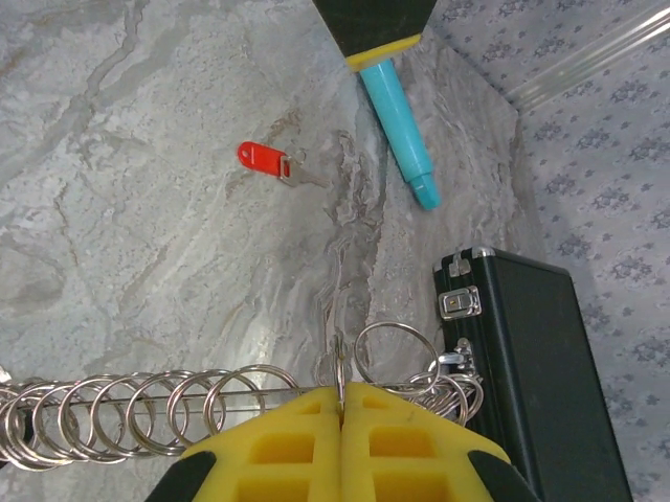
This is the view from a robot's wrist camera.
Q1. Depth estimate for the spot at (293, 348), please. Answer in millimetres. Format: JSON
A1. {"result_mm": 284}

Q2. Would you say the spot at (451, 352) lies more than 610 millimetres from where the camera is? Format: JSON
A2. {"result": false}

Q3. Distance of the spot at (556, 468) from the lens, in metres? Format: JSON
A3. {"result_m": 0.339}

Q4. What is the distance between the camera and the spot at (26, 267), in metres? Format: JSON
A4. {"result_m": 0.198}

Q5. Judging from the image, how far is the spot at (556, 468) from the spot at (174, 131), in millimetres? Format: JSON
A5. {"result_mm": 399}

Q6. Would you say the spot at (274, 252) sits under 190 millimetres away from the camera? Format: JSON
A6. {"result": false}

